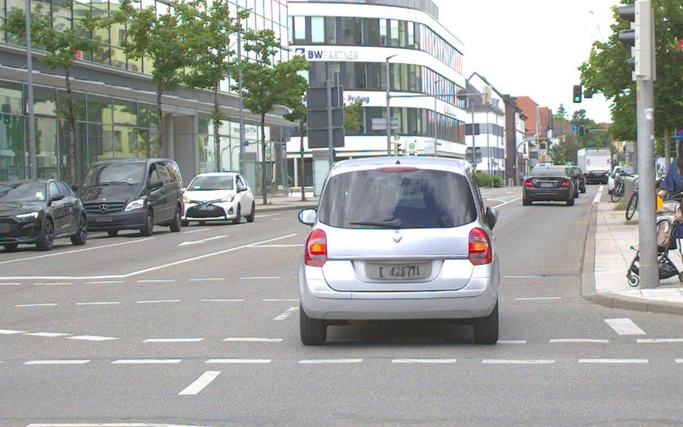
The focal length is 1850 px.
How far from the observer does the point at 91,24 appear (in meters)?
52.0

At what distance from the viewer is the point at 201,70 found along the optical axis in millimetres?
72195

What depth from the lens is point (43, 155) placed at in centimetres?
6077

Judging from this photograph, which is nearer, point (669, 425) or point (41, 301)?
point (669, 425)

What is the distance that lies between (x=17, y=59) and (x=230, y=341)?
127 feet

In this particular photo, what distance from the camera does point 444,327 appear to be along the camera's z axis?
15.2 meters

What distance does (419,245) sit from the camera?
14.5 metres

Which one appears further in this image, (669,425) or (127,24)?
(127,24)

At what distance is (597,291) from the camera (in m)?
21.2

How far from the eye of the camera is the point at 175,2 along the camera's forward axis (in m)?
61.3

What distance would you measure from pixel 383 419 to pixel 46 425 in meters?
1.99

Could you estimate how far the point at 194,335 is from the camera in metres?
16.5

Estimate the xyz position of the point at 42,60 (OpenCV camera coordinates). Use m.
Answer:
(-9.74, -4.96, 60.74)

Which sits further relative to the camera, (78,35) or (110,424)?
(78,35)

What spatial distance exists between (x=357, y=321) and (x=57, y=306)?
7.08m

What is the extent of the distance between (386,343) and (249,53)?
5751 centimetres

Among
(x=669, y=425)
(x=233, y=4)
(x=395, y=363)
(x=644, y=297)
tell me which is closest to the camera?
(x=669, y=425)

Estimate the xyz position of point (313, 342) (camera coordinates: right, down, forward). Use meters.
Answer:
(-0.24, 1.09, 15.83)

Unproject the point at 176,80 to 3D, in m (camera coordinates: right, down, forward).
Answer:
(-5.48, -4.40, 61.97)

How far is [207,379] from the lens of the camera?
13008 mm

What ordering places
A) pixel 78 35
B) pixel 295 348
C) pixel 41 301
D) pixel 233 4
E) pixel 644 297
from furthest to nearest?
1. pixel 233 4
2. pixel 78 35
3. pixel 41 301
4. pixel 644 297
5. pixel 295 348

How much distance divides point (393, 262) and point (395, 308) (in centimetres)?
36

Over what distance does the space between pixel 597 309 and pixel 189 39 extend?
4317 cm
